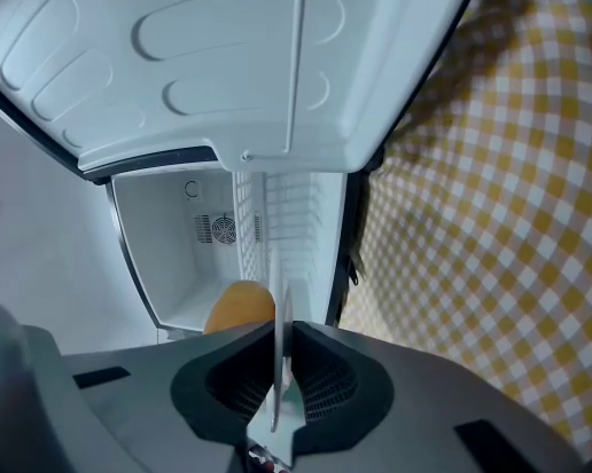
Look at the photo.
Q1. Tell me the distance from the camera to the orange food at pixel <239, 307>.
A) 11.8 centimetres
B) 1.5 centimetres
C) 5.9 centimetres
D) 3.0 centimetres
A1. A) 11.8 centimetres

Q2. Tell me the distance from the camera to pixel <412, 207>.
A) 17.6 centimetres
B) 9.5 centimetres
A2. A) 17.6 centimetres

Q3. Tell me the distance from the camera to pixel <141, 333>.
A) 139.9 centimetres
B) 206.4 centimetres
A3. A) 139.9 centimetres

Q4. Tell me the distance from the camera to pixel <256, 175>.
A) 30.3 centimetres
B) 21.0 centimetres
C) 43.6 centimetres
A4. C) 43.6 centimetres

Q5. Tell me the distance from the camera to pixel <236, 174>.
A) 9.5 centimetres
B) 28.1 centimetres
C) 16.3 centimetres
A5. B) 28.1 centimetres

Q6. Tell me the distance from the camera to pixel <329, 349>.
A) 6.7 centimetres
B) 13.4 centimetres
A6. A) 6.7 centimetres

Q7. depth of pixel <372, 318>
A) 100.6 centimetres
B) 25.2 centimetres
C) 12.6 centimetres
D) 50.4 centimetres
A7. B) 25.2 centimetres

